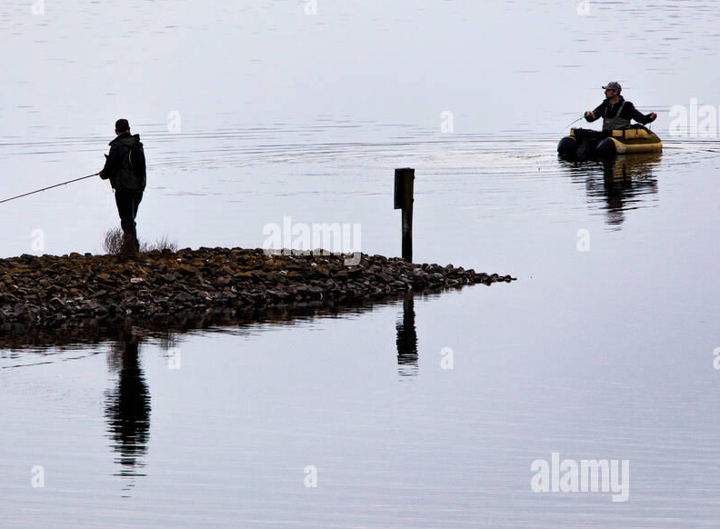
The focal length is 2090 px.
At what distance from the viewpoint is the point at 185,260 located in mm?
31340

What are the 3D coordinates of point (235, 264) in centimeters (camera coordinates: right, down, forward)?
(-185, -1, 3122)

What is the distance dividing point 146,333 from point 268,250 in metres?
4.93

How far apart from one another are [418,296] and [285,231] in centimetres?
671

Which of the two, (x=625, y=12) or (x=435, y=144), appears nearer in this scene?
(x=435, y=144)

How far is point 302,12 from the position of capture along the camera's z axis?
79.3 metres

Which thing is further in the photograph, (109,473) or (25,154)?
(25,154)

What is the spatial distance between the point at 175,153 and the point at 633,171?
1089cm

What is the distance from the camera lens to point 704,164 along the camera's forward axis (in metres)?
47.7

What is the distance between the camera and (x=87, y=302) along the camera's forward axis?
28824 mm

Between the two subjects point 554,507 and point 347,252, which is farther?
point 347,252

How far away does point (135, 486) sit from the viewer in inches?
776

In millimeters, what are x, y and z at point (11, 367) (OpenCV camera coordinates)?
(-4241, 1255, 25336)

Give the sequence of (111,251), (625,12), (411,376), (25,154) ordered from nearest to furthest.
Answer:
(411,376) → (111,251) → (25,154) → (625,12)

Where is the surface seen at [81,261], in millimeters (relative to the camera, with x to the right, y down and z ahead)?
(-4108, -47, 30743)

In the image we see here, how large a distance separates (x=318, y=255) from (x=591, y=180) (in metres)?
13.8

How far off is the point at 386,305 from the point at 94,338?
4.79 m

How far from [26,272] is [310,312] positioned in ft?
13.6

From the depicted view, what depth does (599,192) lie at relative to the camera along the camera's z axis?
43015 millimetres

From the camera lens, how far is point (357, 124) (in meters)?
54.8

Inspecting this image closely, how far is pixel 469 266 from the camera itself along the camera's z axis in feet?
112

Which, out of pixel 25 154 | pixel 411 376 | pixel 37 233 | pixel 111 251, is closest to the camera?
pixel 411 376

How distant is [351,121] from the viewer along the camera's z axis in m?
55.6
